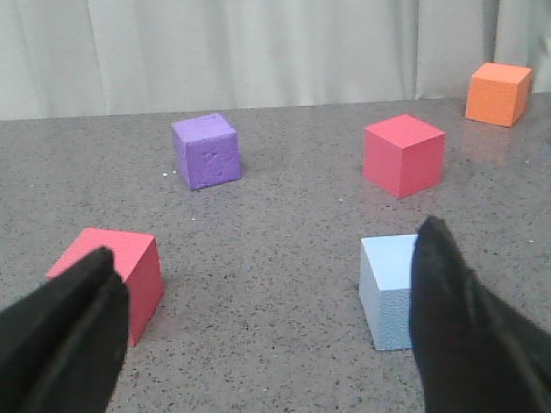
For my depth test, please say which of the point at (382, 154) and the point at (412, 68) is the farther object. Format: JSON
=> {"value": "point at (412, 68)"}
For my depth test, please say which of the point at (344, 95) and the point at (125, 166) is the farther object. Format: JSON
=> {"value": "point at (344, 95)"}
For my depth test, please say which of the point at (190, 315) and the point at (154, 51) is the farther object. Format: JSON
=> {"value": "point at (154, 51)"}
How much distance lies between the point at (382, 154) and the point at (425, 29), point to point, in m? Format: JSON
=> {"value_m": 0.258}
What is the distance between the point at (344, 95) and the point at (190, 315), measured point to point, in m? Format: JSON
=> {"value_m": 0.458}
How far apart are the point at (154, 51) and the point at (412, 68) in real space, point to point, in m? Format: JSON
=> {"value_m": 0.362}
